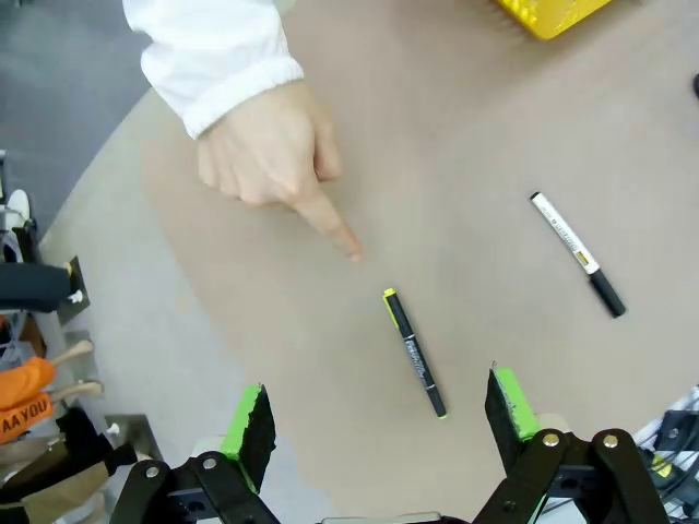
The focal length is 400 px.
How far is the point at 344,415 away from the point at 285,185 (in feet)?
0.869

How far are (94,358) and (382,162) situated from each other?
6.453ft

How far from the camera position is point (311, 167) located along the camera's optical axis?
0.225 m

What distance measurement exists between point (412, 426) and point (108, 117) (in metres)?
2.044

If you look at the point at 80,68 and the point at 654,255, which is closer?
the point at 654,255

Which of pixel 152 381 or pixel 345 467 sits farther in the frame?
pixel 152 381

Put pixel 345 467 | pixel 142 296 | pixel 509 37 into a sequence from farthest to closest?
pixel 142 296 > pixel 345 467 > pixel 509 37

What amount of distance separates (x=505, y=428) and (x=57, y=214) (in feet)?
7.883

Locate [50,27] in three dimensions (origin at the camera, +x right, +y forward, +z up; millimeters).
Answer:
(-2193, 1905, 1762)

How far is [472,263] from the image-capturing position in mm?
344

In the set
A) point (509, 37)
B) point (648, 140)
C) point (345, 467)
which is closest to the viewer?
point (648, 140)

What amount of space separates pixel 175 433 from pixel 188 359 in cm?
39.9

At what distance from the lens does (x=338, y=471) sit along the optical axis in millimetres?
396

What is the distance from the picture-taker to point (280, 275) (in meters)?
0.403

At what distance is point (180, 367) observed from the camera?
4.911 ft

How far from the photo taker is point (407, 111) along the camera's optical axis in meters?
0.354

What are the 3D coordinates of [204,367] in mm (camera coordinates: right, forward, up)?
(-565, 1455, -396)

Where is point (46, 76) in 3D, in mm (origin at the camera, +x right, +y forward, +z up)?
(-2062, 1901, 1298)

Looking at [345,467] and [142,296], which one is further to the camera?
[142,296]

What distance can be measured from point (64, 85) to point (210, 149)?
2.543m

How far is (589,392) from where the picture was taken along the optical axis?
313 mm

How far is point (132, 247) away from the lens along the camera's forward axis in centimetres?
155.8

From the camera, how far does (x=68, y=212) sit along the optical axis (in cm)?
173.9
